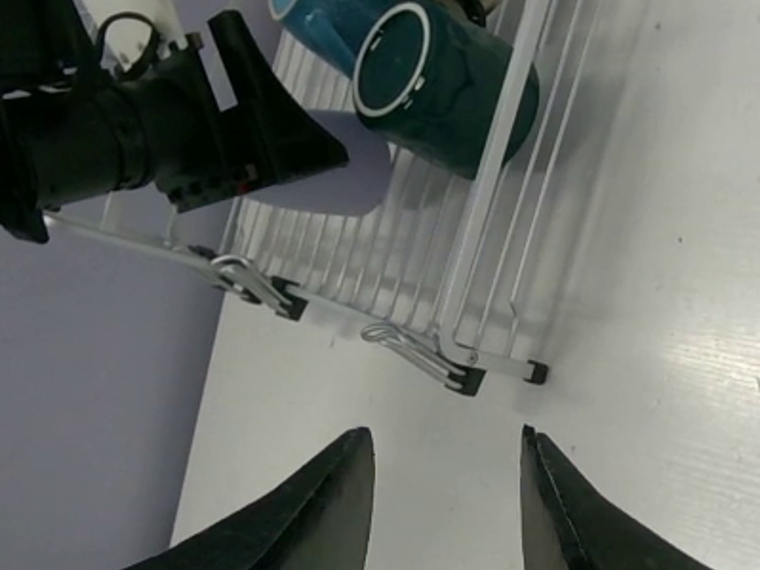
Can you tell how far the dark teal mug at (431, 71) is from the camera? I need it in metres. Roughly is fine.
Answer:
0.41 metres
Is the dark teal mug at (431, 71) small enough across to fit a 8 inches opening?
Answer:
Yes
